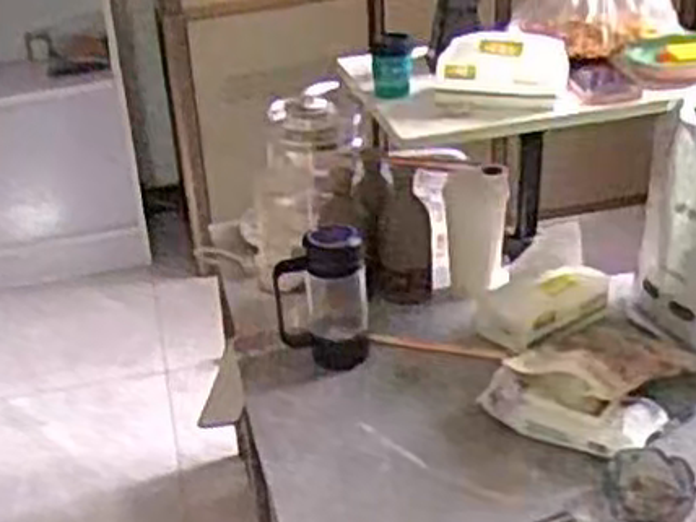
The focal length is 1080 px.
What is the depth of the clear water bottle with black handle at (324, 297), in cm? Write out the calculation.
Endpoints: (320, 225), (329, 370)
Actual span ≈ 18.9 cm
Span in pixels = √((329 − 320)² + (370 − 225)²) = 145 px
Distance from the camera = focal length × actual span / span in pixels = 1080 × 18.9 / 145 = 140.8 cm
